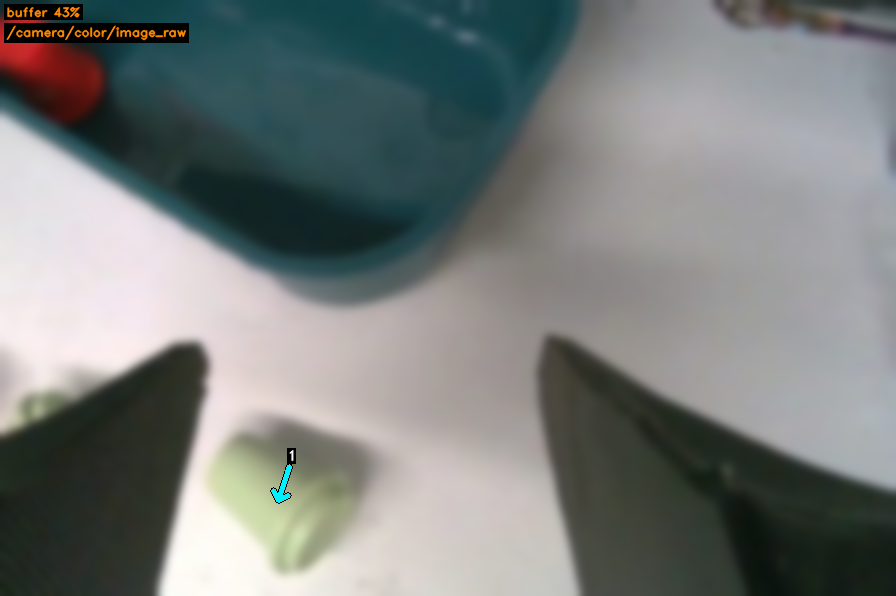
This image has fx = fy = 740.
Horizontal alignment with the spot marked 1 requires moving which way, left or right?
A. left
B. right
A
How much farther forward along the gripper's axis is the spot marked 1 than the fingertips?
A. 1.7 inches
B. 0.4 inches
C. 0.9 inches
B
